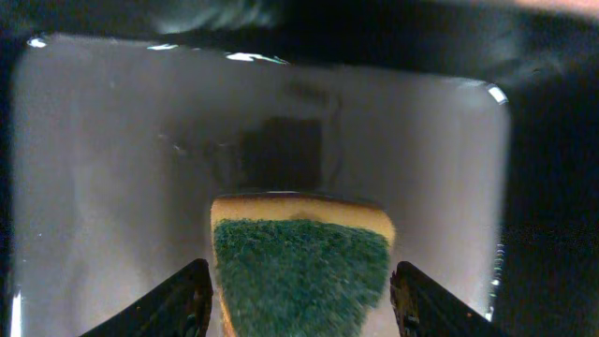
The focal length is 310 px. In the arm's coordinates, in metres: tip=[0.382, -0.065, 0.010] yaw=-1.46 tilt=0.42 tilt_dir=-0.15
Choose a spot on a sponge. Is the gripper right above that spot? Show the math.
Sponge: at (299, 253)
Where the gripper would land: (299, 276)
Offset right in the image ≈ -0.001 m
Offset up in the image ≈ 0.011 m
Image right, in the arm's axes = (cos(yaw), sin(yaw)) = (cos(-1.46), sin(-1.46)) = (0.111, -0.994)
Image up, in the arm's axes = (-sin(yaw), cos(yaw)) = (0.994, 0.111)
Move = offset right × image right + offset up × image up = -0.001 × (0.111, -0.994) + 0.011 × (0.994, 0.111) = (0.011, 0.002) m
Target = tip + move = (0.382, -0.065) + (0.011, 0.002) = (0.393, -0.063) m
Length of the move = √(0.011² + 0.002²) = 0.011 m
Lined up (within 0.02 m)? 0.011 < 0.02, so yes
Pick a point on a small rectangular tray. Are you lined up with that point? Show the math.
Small rectangular tray: at (94, 168)
Where the gripper would land: (299, 276)
Offset right in the image ≈ -0.068 m
Offset up in the image ≈ 0.033 m
Image right, in the arm's axes = (cos(yaw), sin(yaw)) = (cos(-1.46), sin(-1.46)) = (0.111, -0.994)
Image up, in the arm's axes = (-sin(yaw), cos(yaw)) = (0.994, 0.111)
Move = offset right × image right + offset up × image up = -0.068 × (0.111, -0.994) + 0.033 × (0.994, 0.111) = (0.025, 0.071) m
Target = tip + move = (0.382, -0.065) + (0.025, 0.071) = (0.407, 0.006) m
Length of the move = √(0.025² + 0.071²) = 0.075 m
Lined up (within 0.02 m)? 0.075 ≥ 0.02, so no
